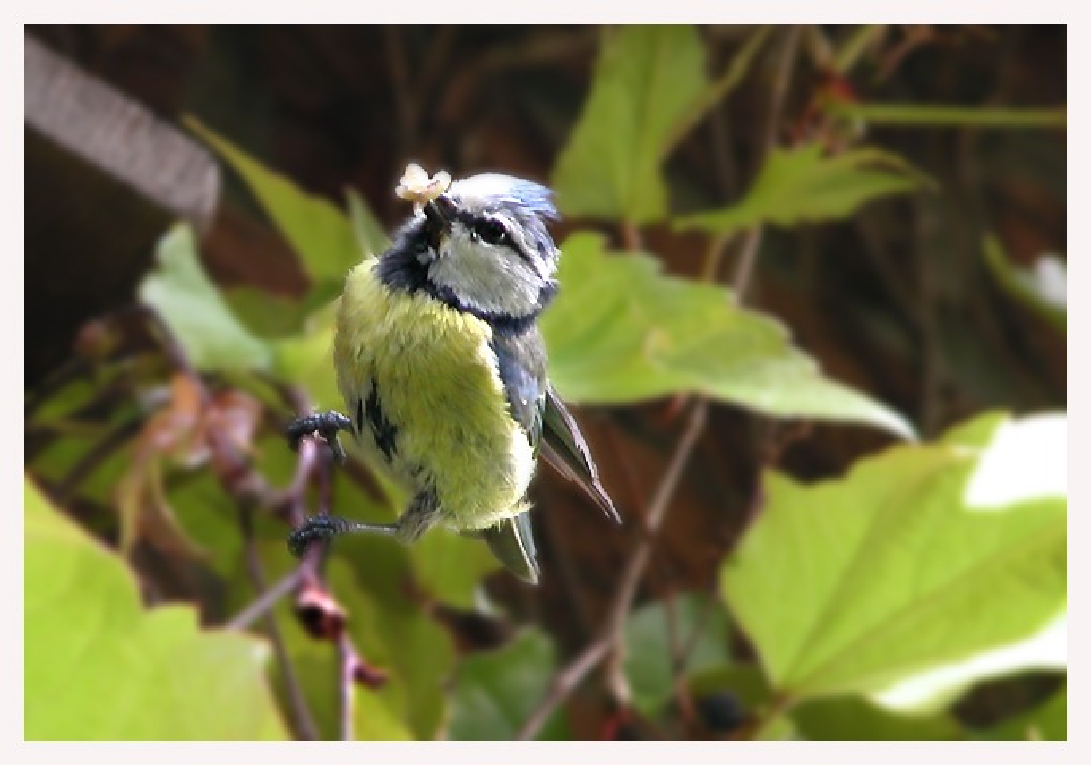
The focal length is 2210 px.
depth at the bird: 461 millimetres.
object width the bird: 43 millimetres.
